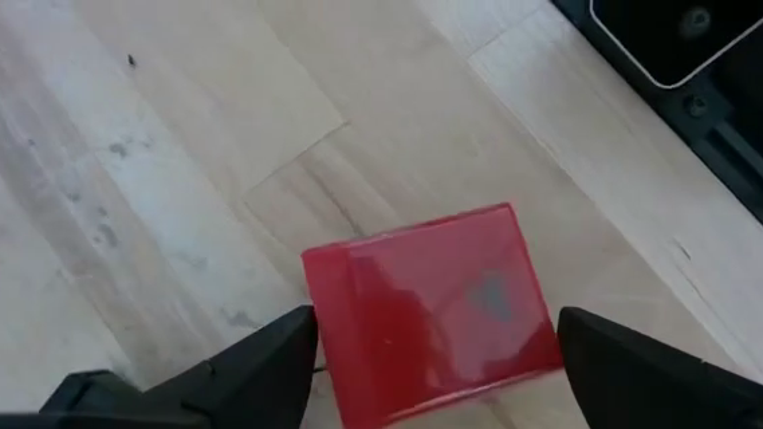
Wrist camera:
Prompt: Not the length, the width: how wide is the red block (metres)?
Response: The red block is roughly 0.057 metres across.

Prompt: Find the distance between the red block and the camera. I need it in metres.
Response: The z-distance from the camera to the red block is 0.107 metres.

